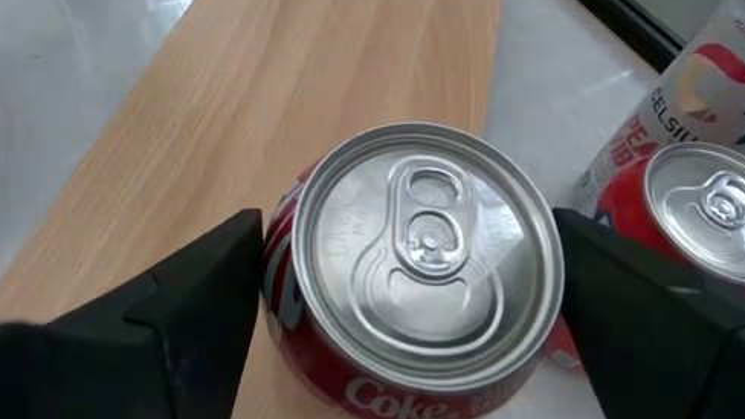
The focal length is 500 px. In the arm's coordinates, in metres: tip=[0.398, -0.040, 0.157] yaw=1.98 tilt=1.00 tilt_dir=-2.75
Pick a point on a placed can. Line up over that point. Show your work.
Placed can: at (414, 282)
Going straight down, the gripper lands at: (412, 242)
Gap right in the image ≈ -0.002 m
Gap up in the image ≈ -0.015 m
Image right, in the arm's axes = (cos(yaw), sin(yaw)) = (cos(1.98), sin(1.98)) = (-0.398, 0.917)
Image up, in the arm's axes = (-sin(yaw), cos(yaw)) = (-0.917, -0.398)
Move = gap right × image right + gap up × image up = -0.002 × (-0.398, 0.917) + (-0.015) × (-0.917, -0.398) = (0.015, 0.004) m
New position = tip + move = (0.398, -0.040) + (0.015, 0.004) = (0.413, -0.036) m
Distance to move = √(0.015² + 0.004²) = 0.016 m
Lined up before the move (within 0.02 m)? 0.016 < 0.02, so yes
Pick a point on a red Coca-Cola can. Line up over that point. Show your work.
Red Coca-Cola can: at (695, 202)
Going straight down, the gripper lands at: (412, 242)
Gap right in the image ≈ 0.104 m
Gap up in the image ≈ 0.038 m
Image right, in the arm's axes = (cos(yaw), sin(yaw)) = (cos(1.98), sin(1.98)) = (-0.398, 0.917)
Image up, in the arm's axes = (-sin(yaw), cos(yaw)) = (-0.917, -0.398)
Move = gap right × image right + gap up × image up = 0.104 × (-0.398, 0.917) + 0.038 × (-0.917, -0.398) = (-0.076, 0.080) m
New position = tip + move = (0.398, -0.040) + (-0.076, 0.080) = (0.322, 0.040) m
Distance to move = √((-0.076)² + 0.080²) = 0.110 m
Lined up before the move (within 0.02 m)? 0.110 ≥ 0.02, so no
